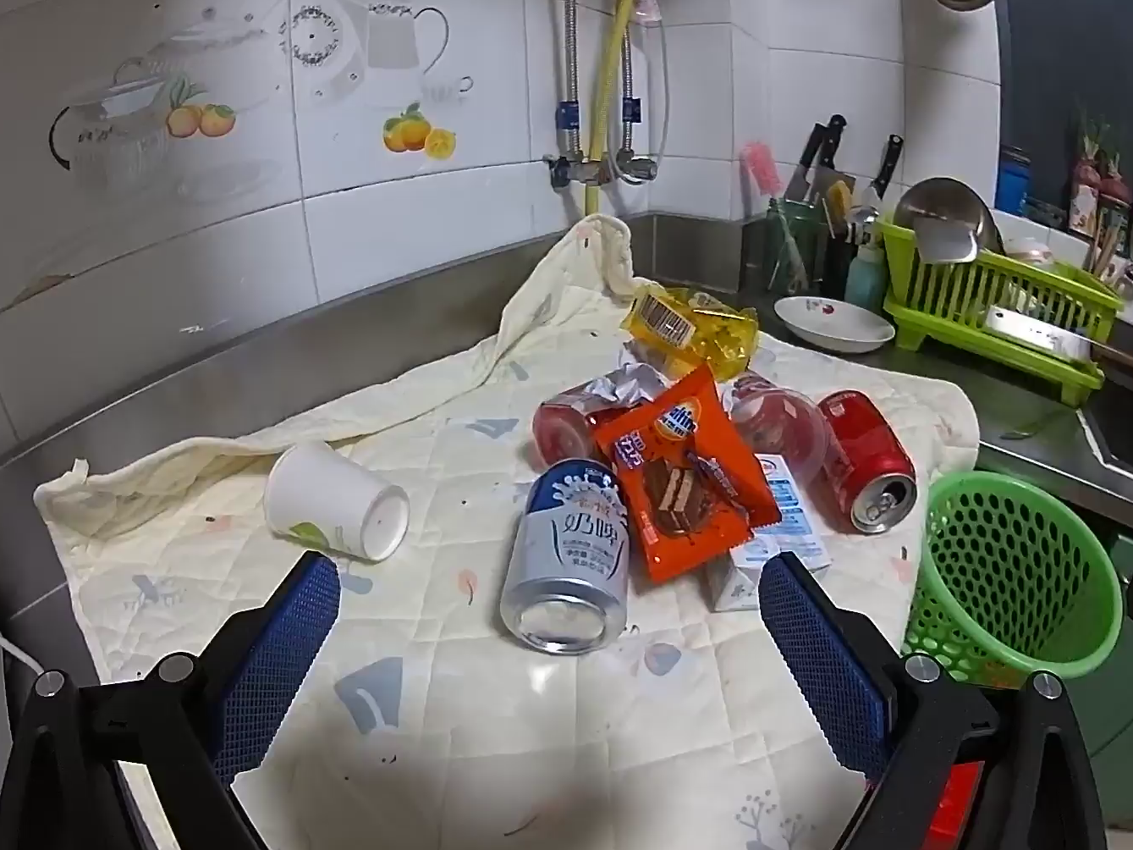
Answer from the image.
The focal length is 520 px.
After rotating the image 180 degrees, does the glossy orange wrapper appear to the left of the paper cup?
yes
After img = np.flipud(img), which side of the paper cup is the glossy orange wrapper on, right or left?
right
